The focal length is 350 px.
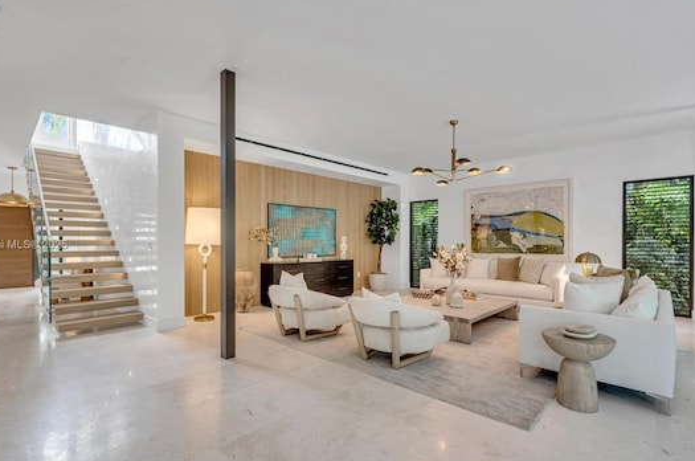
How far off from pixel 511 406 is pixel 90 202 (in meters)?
7.58

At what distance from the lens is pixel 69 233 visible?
5.60 metres

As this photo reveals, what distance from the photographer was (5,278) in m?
7.93

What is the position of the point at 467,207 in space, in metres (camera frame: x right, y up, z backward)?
(2.58, 0.48, -7.96)

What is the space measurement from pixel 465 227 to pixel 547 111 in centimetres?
338

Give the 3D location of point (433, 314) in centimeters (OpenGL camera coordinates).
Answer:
(82, -82, -346)

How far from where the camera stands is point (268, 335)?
4.38m

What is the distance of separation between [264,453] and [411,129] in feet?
15.8

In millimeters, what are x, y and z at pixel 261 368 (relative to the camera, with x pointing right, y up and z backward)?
(-820, -1309, -3237)

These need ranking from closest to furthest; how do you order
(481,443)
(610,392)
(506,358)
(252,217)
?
(481,443) → (610,392) → (506,358) → (252,217)

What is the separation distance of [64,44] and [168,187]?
6.38 feet

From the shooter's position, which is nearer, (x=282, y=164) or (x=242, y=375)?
(x=242, y=375)

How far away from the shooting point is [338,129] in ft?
18.1

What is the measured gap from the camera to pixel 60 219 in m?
5.74

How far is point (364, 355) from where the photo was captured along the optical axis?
11.7ft

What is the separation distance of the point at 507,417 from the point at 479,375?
774 mm

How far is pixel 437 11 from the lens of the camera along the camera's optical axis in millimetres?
2764

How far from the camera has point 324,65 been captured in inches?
138

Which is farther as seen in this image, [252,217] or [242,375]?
[252,217]

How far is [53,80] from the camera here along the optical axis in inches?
143

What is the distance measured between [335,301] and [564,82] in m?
3.47

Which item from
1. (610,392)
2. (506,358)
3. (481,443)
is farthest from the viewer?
(506,358)
